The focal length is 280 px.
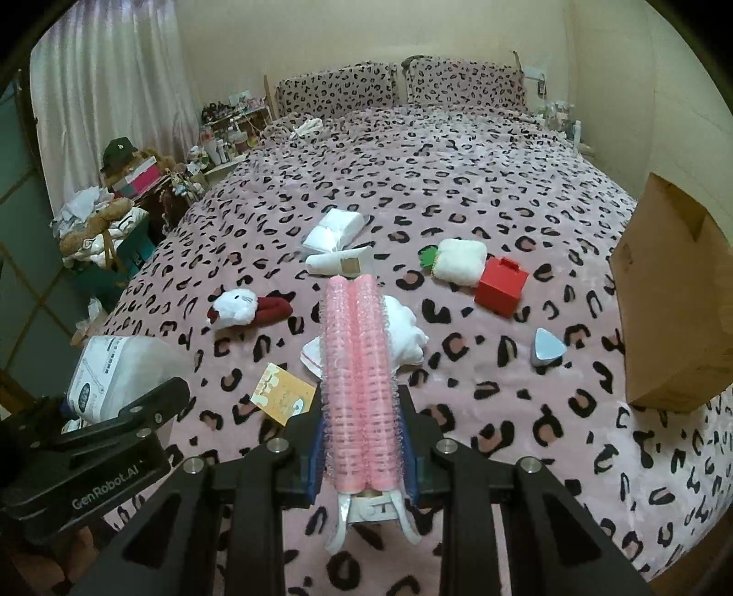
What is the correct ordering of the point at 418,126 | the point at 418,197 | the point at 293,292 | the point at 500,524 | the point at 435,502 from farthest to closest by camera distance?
1. the point at 418,126
2. the point at 418,197
3. the point at 293,292
4. the point at 500,524
5. the point at 435,502

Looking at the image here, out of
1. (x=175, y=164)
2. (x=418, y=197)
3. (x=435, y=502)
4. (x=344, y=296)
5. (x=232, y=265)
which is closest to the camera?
(x=435, y=502)

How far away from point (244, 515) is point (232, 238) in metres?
0.564

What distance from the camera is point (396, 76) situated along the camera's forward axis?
1218mm

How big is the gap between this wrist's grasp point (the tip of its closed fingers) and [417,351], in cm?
16.0

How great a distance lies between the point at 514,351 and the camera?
27.6 cm

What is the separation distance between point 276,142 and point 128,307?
1.085 meters

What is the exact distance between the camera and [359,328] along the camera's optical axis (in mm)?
108

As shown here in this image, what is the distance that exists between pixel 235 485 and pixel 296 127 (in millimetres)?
1588

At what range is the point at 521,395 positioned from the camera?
0.802 ft

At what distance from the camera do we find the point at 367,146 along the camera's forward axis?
79.5 cm

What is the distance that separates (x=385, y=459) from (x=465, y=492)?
0.115ft

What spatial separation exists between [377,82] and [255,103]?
0.855m

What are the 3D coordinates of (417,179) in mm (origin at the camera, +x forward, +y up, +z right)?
(556, 298, 124)

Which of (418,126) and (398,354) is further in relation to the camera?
(418,126)

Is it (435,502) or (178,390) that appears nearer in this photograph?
(435,502)

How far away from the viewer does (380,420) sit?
91 mm

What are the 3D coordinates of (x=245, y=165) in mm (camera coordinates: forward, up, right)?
(972, 618, -473)

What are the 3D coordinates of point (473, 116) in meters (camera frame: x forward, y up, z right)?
(1.032, 0.969, 0.551)

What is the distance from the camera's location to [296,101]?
134.6 cm

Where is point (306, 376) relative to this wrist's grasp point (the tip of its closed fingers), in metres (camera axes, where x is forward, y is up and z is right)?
(0.179, -0.031, -0.062)

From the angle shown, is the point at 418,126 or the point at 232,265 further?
the point at 418,126

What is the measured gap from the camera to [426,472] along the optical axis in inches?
2.68

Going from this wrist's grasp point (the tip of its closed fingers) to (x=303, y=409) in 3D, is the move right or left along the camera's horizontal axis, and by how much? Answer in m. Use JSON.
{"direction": "left", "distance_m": 0.051}

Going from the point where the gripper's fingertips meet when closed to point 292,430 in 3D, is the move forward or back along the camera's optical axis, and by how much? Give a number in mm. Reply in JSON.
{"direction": "back", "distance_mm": 43}

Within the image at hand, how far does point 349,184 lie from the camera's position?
58.7 cm

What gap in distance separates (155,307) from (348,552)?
0.512 meters
